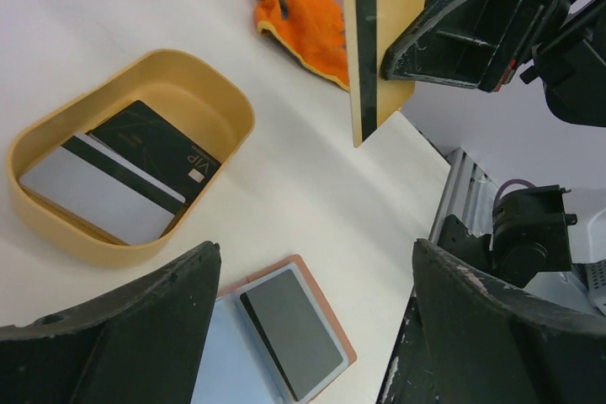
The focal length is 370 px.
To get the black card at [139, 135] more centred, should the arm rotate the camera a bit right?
no
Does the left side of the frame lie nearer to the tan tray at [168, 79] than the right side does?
yes
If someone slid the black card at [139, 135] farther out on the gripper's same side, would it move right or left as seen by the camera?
left
